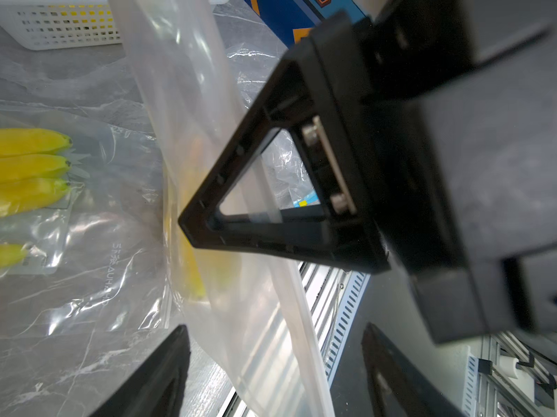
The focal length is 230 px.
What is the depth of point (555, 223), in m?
0.040
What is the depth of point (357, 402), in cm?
40.7
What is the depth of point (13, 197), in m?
0.265
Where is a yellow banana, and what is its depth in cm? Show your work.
Pixel: (14, 193)
Endpoints: (7, 183), (11, 214)
Apparent span = √((11 - 7)² + (214 - 183)²) = 31 px
True span ≈ 3.4 cm
Depth = focal length · true span / apparent span = 230 · 3.4 / 31 = 25.2 cm
